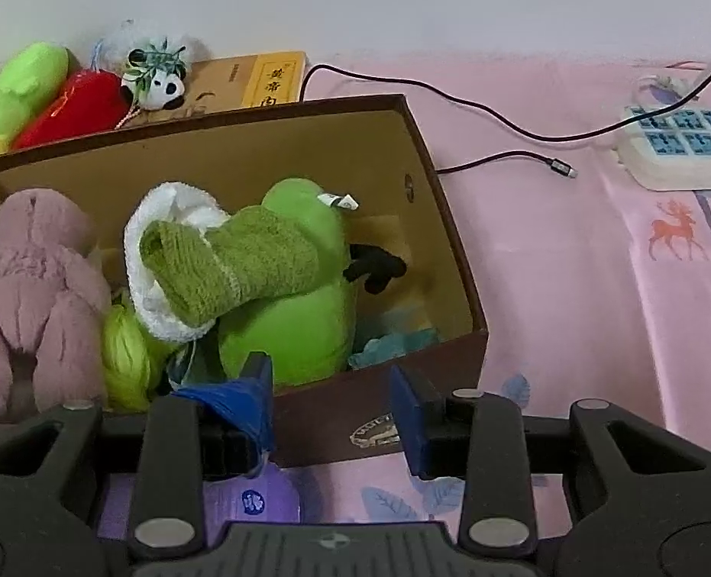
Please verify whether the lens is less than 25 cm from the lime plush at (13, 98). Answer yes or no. no
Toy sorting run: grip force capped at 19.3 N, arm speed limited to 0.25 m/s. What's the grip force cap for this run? Grip force is capped at 19.3 N.
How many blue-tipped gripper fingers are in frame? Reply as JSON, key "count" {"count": 2}
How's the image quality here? Usable, but a bit soft and grainy
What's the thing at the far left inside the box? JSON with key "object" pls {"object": "dusty pink plush toy"}
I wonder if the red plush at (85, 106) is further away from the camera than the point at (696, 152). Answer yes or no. yes
